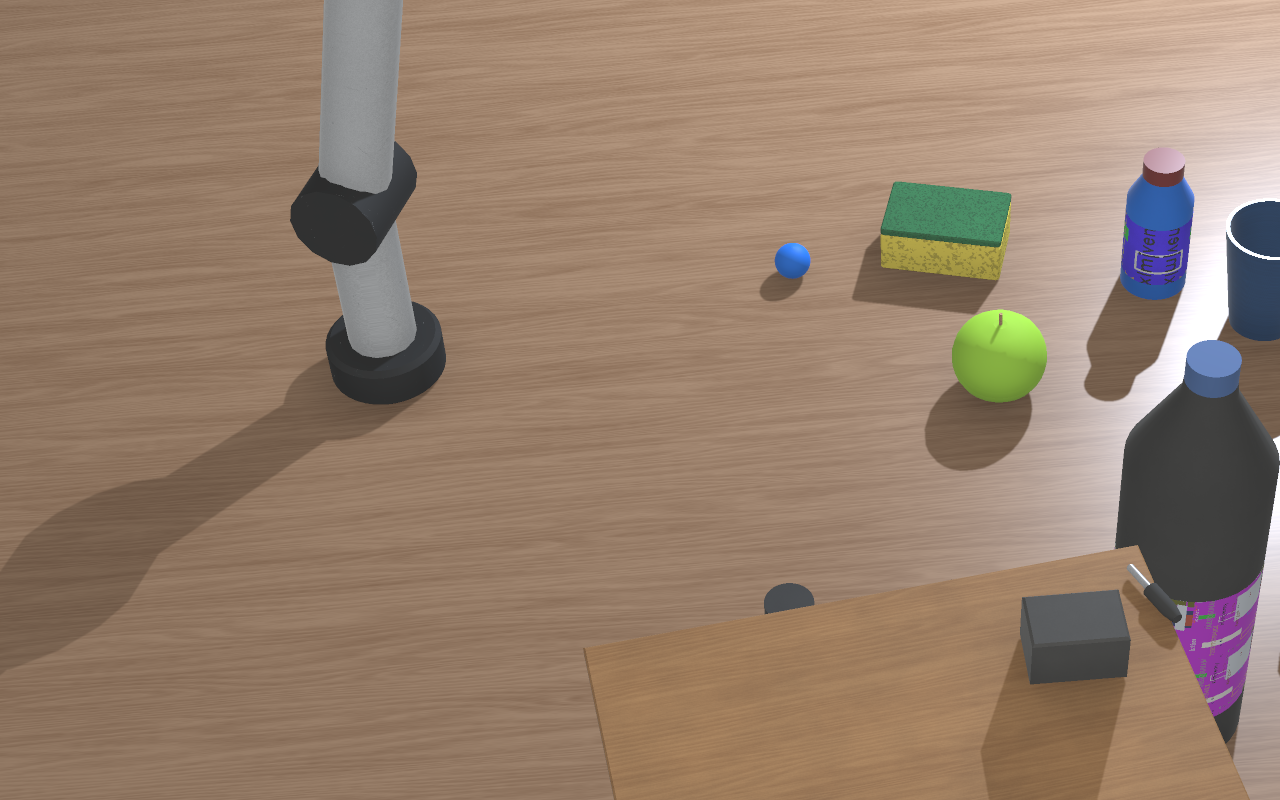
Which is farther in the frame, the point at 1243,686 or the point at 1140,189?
the point at 1140,189

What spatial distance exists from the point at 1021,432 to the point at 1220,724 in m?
0.30

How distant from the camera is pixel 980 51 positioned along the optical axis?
205.8cm

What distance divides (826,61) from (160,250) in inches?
23.03

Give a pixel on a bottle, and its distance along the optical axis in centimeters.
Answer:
(1157,227), 177.3 centimeters

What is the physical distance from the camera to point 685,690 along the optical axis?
119.7 centimetres

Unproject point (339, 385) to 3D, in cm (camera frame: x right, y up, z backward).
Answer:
(-22.6, 1.1, -180.9)

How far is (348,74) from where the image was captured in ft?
5.24

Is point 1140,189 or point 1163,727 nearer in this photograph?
point 1163,727

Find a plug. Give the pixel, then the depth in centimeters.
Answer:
[1157,596], 120.6 centimeters

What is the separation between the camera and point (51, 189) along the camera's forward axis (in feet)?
6.63

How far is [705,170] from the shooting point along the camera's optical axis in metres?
1.97

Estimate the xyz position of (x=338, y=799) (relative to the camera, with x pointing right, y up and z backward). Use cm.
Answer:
(-19.4, -25.7, -154.9)

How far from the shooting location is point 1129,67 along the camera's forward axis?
6.649 ft

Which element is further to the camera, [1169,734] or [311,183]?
[311,183]

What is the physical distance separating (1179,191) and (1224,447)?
0.46 meters

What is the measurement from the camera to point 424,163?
2.01 metres

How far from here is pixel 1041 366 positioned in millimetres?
1729

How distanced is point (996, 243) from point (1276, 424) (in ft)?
0.82
